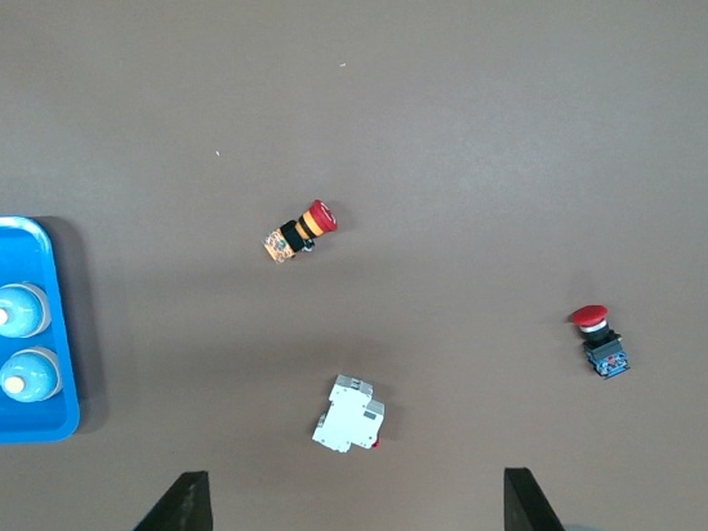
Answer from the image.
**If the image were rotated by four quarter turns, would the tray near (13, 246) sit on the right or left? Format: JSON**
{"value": "left"}

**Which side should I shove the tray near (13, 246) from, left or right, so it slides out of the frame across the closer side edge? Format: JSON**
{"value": "right"}

